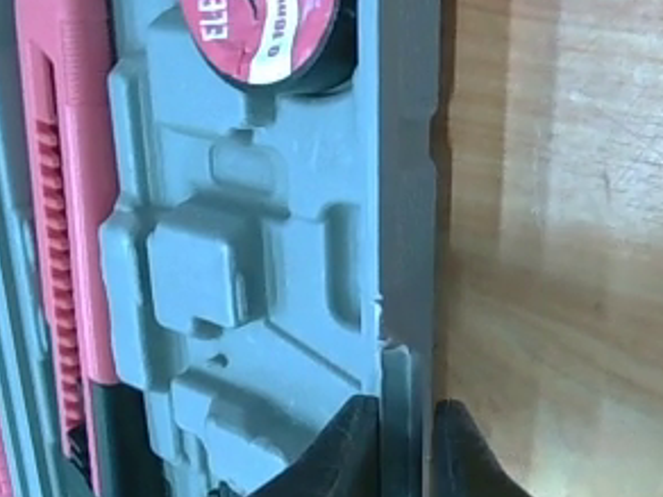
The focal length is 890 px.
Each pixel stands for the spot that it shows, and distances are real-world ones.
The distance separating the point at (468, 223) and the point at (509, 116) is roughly 0.9 inches.
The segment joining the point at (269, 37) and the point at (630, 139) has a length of 2.4 inches.
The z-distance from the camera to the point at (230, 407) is 7.8 inches.
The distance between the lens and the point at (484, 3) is 5.8 inches.
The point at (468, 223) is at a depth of 6.3 inches.
